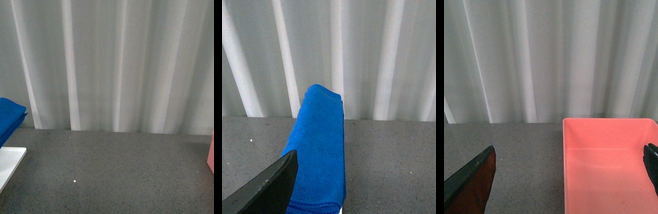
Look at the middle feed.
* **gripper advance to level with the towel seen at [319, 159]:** 14.7 centimetres
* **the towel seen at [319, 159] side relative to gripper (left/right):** left
